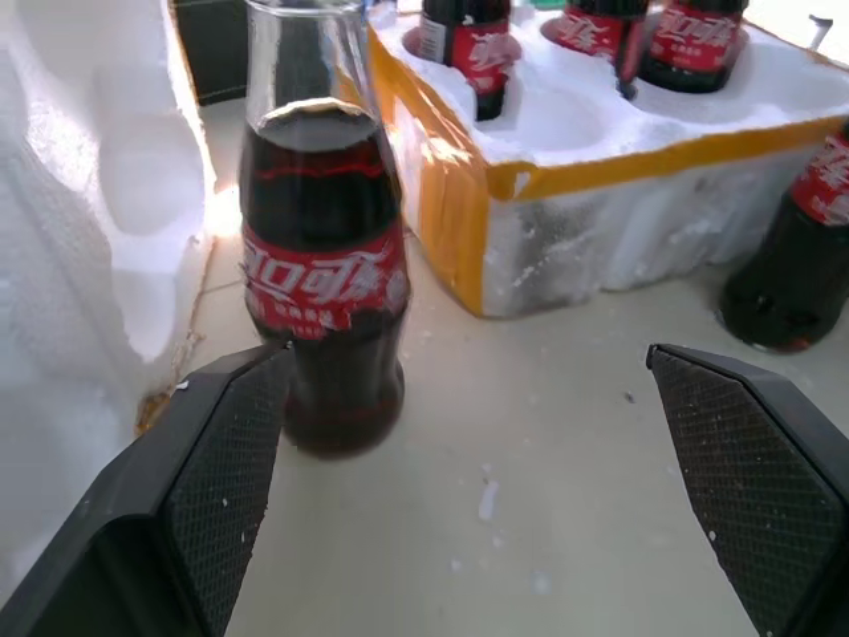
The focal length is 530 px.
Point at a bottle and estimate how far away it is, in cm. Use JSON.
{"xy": [325, 264], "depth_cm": 16.2}
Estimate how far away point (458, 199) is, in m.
0.247
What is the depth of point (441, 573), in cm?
19.6
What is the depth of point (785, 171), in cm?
27.2
